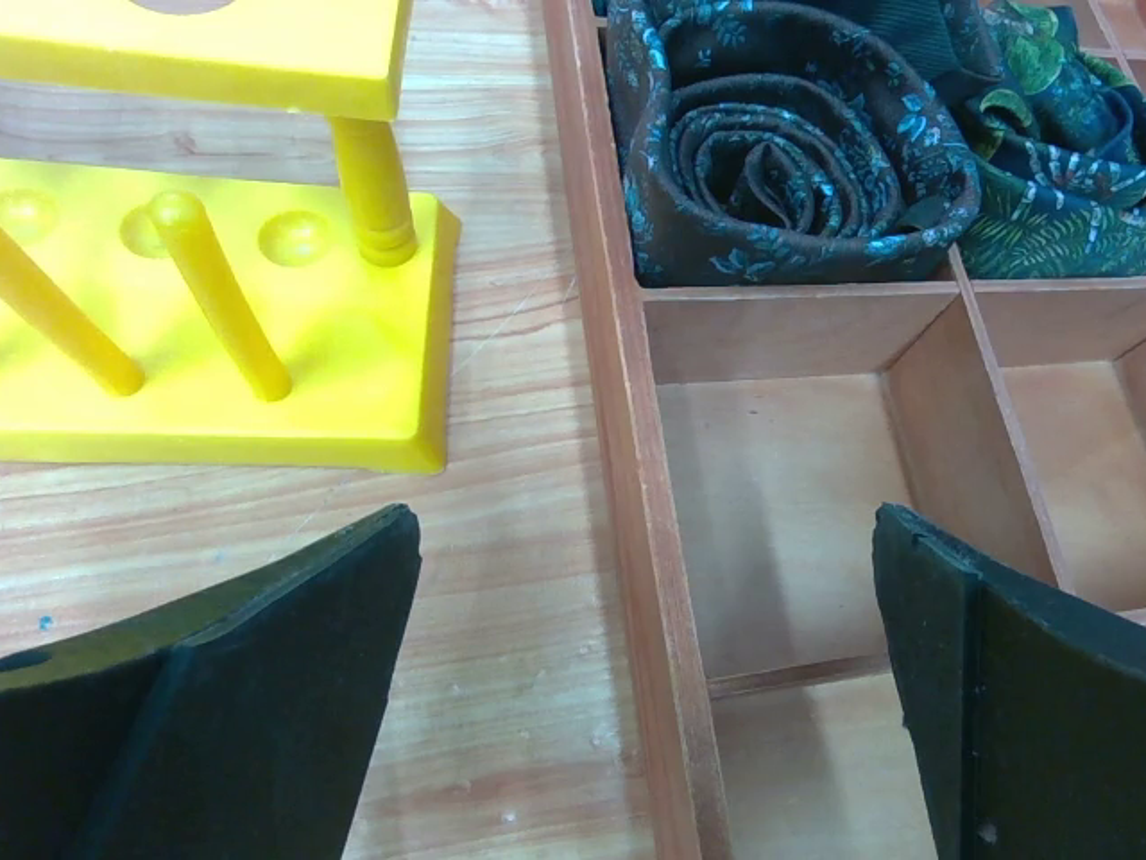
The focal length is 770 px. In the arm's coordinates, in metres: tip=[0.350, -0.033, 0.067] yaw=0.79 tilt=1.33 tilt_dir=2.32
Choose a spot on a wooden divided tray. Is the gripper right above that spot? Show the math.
Wooden divided tray: pixel (629, 447)
Spot straight below the gripper: (642, 531)
Gap right in the image ≈ -0.003 m
Gap up in the image ≈ 0.019 m
Image right, in the arm's axes = (cos(yaw), sin(yaw)) = (cos(0.79), sin(0.79)) = (0.704, 0.710)
Image up, in the arm's axes = (-sin(yaw), cos(yaw)) = (-0.710, 0.704)
Move = gap right × image right + gap up × image up = -0.003 × (0.704, 0.710) + 0.019 × (-0.710, 0.704) = (-0.016, 0.011) m
Target = tip + move = (0.350, -0.033) + (-0.016, 0.011) = (0.334, -0.022) m
Distance to move = √((-0.016)² + 0.011²) = 0.019 m
Lined up (within 0.02 m)? 0.019 < 0.02, so yes
